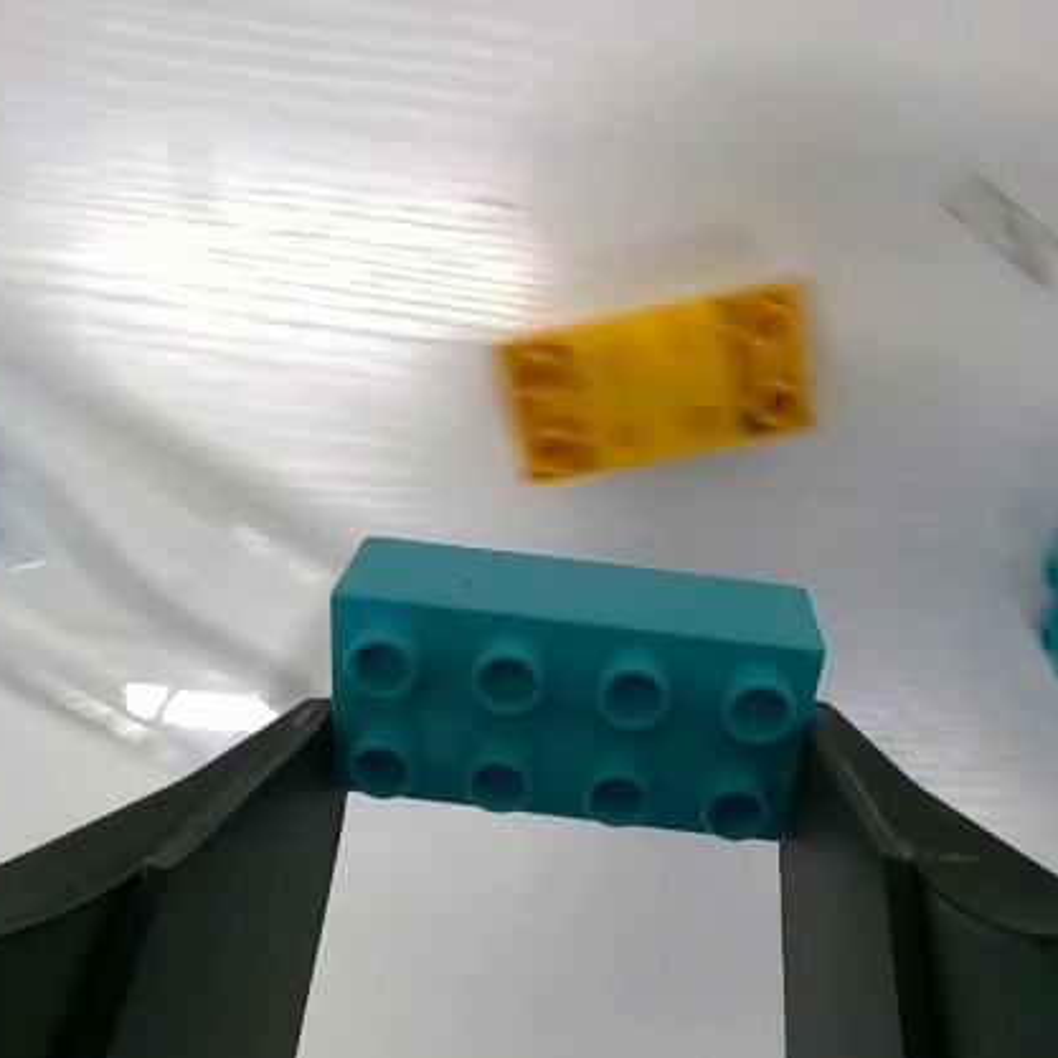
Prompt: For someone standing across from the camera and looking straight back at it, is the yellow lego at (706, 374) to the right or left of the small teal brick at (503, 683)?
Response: Left.

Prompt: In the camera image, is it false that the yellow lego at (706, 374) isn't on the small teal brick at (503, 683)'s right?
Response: Yes.

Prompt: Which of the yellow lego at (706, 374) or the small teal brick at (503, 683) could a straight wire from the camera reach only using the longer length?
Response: The yellow lego.

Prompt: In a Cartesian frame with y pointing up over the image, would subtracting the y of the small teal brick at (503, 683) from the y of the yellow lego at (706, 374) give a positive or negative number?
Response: Positive.

